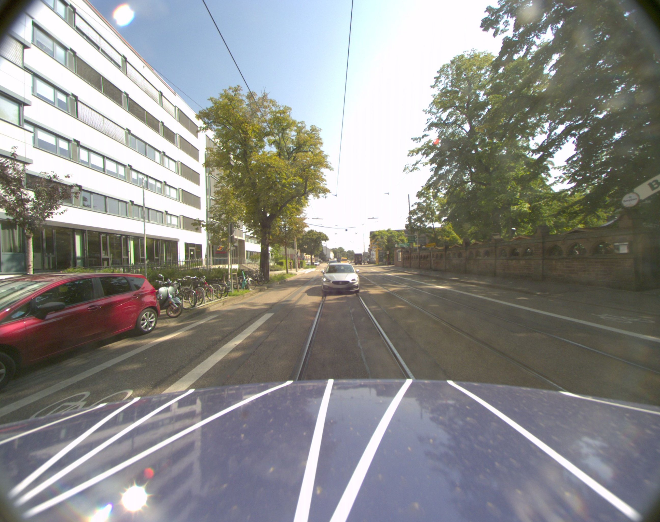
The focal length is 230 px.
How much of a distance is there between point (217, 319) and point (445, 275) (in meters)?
18.4

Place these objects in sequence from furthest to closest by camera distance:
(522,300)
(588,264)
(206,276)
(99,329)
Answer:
(206,276), (588,264), (522,300), (99,329)

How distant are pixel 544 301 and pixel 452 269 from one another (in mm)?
12963

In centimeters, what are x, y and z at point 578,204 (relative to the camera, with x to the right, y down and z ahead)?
(1497, -355, 1401)

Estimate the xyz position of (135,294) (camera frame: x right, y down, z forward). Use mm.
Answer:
(-4508, 711, 5338)

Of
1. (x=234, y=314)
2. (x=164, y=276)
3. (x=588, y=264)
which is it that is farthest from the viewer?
(x=164, y=276)

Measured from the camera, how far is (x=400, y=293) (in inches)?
435

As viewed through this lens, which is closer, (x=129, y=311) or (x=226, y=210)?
(x=129, y=311)

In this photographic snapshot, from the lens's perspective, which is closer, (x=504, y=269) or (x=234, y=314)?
(x=234, y=314)

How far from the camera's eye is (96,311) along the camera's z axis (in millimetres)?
4405

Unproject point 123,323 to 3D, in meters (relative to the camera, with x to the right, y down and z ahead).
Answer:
(-4.40, 1.27, 4.90)

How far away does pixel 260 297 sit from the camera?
1154 centimetres

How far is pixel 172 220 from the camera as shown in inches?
986

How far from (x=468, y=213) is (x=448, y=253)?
3972mm

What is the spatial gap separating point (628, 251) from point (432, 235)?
79.5 ft

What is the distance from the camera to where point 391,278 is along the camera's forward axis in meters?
19.7

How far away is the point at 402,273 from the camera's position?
2685 cm

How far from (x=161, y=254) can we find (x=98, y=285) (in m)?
23.1

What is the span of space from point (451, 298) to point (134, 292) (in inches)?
402

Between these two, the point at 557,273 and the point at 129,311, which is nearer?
the point at 129,311

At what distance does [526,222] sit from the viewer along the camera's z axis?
68.3 feet

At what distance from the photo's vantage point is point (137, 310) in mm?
5260

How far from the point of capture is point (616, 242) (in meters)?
8.58
